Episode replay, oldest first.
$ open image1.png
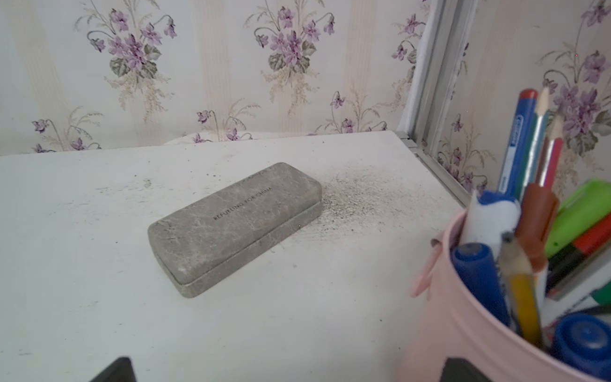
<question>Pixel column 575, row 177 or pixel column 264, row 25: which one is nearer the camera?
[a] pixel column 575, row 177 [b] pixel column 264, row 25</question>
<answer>[a]</answer>
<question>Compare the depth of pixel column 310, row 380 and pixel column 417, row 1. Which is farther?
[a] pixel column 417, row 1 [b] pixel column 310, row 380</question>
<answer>[a]</answer>
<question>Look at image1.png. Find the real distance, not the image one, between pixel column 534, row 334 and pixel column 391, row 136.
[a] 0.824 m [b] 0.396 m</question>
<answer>[b]</answer>
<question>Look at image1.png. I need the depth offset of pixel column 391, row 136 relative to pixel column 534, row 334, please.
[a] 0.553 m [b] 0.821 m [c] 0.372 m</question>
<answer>[c]</answer>
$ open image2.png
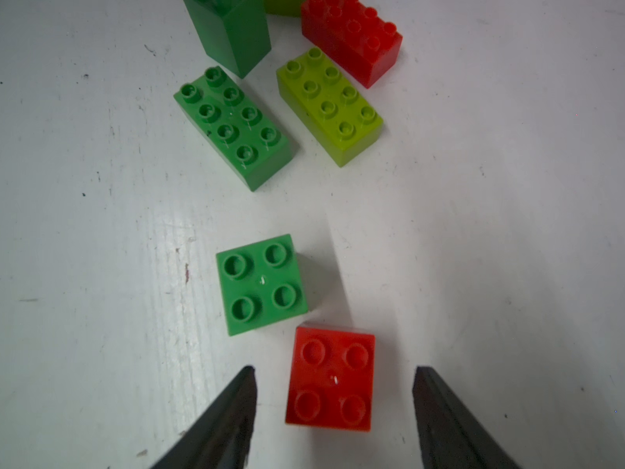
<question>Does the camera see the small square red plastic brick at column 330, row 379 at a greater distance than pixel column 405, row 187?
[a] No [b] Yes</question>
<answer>[a]</answer>
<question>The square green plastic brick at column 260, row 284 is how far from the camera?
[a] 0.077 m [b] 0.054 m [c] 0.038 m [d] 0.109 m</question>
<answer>[d]</answer>
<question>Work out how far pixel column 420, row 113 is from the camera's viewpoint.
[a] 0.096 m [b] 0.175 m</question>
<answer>[b]</answer>
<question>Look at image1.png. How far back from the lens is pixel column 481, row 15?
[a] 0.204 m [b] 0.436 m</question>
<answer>[b]</answer>
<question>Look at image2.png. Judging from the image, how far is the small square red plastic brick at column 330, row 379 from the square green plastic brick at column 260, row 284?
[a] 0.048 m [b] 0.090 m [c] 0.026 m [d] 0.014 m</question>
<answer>[a]</answer>
